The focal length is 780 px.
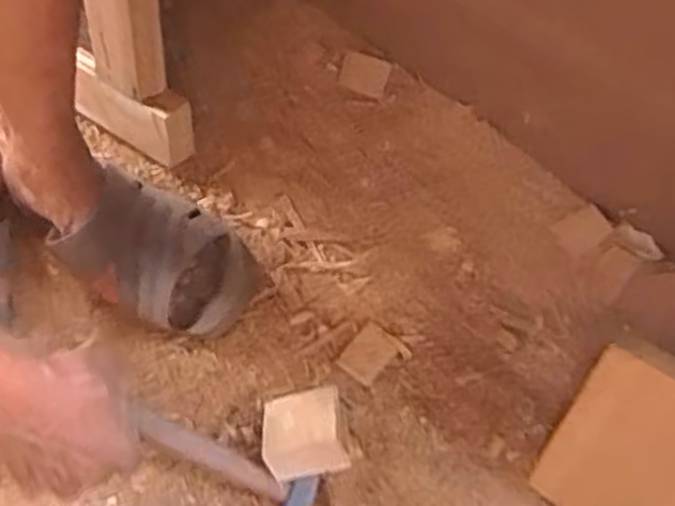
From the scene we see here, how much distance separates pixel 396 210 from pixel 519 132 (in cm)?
12.9

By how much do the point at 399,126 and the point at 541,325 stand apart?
239mm

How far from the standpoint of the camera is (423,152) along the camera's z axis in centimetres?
75.8

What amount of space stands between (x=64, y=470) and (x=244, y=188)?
0.344 m

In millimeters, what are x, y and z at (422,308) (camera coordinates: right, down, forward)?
(75, 50, 695)

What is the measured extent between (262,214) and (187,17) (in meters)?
0.227

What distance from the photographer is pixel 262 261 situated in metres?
0.729

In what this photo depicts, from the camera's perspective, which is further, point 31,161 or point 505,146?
point 505,146

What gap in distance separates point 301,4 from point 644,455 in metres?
0.530

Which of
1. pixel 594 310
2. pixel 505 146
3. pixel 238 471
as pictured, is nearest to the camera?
pixel 238 471

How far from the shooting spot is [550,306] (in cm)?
68.6

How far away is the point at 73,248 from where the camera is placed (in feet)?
2.343

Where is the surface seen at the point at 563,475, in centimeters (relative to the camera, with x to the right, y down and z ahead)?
(17.0, 16.8, 58.0)

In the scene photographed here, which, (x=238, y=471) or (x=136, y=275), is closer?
(x=238, y=471)

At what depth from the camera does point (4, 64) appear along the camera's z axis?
0.584 m

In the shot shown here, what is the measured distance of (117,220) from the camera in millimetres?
711

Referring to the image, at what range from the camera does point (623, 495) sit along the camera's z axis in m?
0.557

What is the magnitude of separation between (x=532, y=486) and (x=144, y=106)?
0.479m

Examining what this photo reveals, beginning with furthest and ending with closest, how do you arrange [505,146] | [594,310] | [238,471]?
1. [505,146]
2. [594,310]
3. [238,471]

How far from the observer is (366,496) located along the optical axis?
24.09 inches

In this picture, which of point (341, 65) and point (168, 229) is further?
point (341, 65)

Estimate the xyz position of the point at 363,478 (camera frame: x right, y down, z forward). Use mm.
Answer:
(21, 183, 618)

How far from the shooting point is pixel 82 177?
0.673 metres
